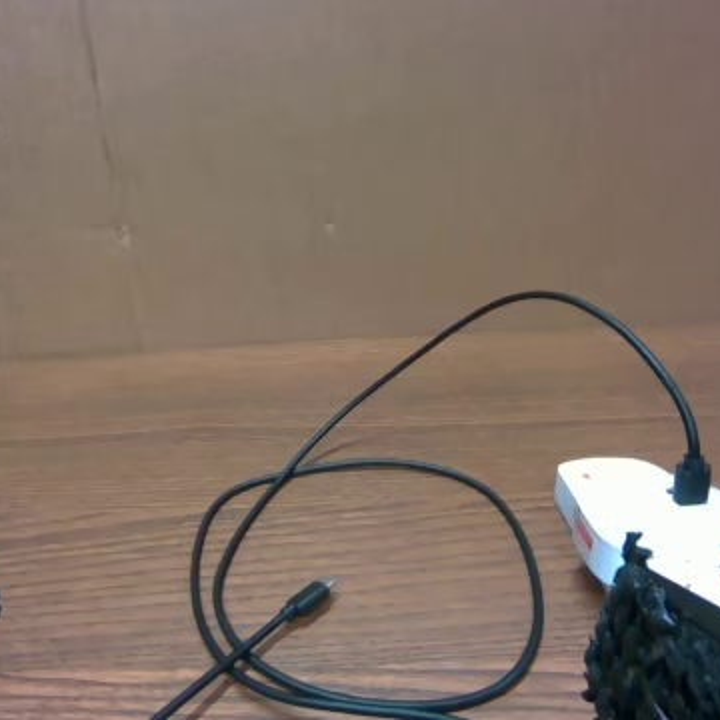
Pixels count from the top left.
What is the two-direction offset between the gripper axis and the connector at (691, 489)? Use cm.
It's 17.6 centimetres to the right and 10.0 centimetres down.

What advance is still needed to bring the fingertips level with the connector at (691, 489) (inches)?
It's 6.5 inches.

